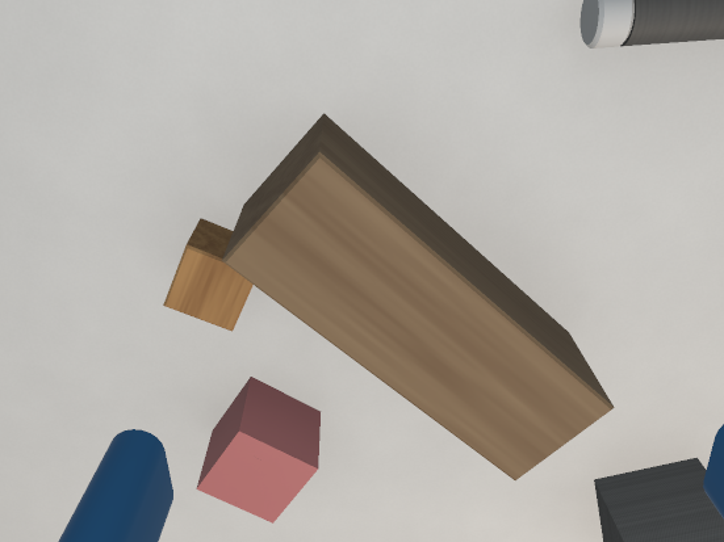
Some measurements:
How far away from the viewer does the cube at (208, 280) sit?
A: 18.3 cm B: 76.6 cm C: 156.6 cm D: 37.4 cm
A
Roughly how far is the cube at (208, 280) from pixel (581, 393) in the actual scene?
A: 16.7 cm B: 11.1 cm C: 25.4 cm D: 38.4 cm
B
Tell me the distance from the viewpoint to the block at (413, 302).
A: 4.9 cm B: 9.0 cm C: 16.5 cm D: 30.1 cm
C
